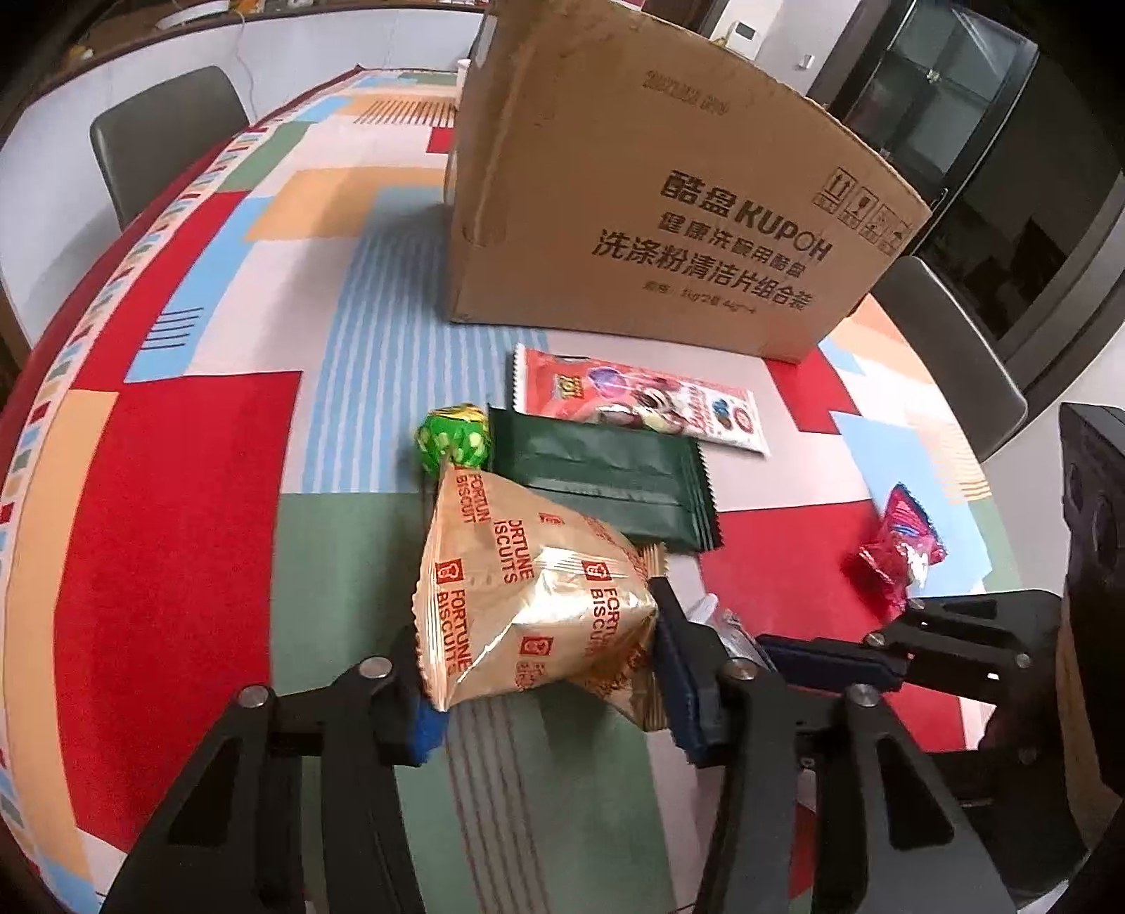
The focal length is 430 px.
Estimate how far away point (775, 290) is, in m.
0.19
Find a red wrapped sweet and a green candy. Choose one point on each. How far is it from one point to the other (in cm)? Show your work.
Red wrapped sweet: at (901, 554), depth ≈ 16.4 cm
Green candy: at (453, 443), depth ≈ 12.7 cm
Difference in the image plane ≈ 20.8 cm
Depth difference = 16.4 − 12.7 = 3.7 cm
Distance = √(difference in the image plane² + depth difference²) = √(20.8² + 3.7²) = 21.1 cm
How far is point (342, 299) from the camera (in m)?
0.17
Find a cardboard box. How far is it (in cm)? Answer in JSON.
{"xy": [668, 211], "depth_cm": 14.4}
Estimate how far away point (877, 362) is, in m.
0.34
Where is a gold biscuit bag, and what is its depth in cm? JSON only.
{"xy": [519, 596], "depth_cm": 8.6}
